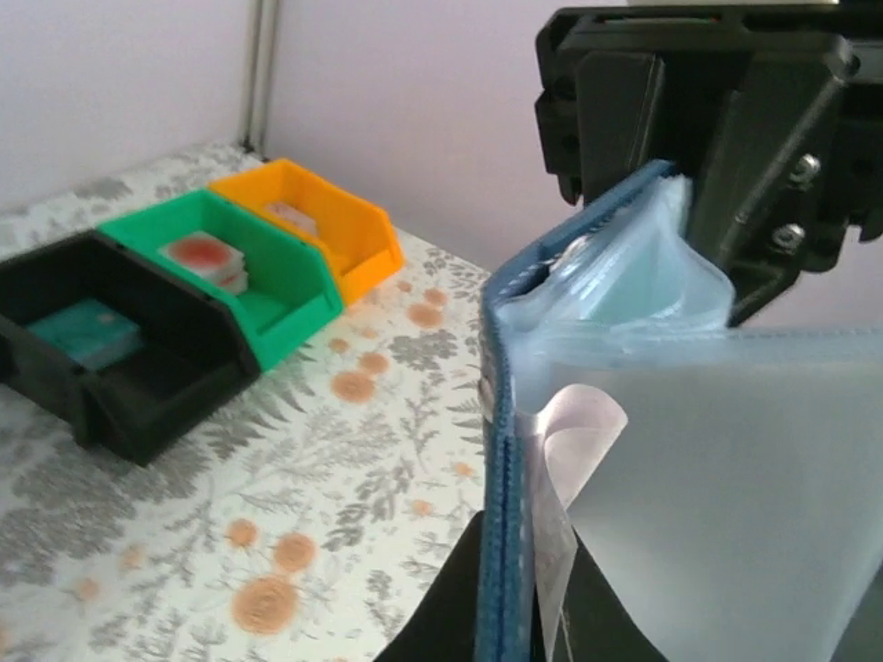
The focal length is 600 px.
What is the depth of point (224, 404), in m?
0.48
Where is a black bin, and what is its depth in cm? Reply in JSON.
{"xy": [203, 345], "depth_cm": 49.8}
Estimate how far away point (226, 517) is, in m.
0.43
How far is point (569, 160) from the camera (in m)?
0.18
